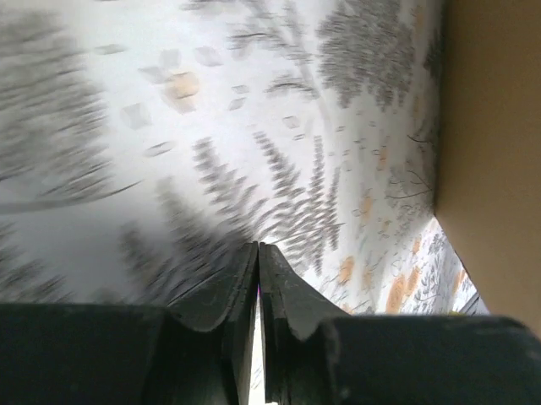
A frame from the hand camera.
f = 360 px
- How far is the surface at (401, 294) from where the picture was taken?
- The surface at (401, 294) has a depth from the camera of 33 cm.
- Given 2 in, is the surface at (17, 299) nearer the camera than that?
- no
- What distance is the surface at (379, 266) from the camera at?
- Seen from the camera, the surface at (379, 266) lies at a depth of 27 cm.
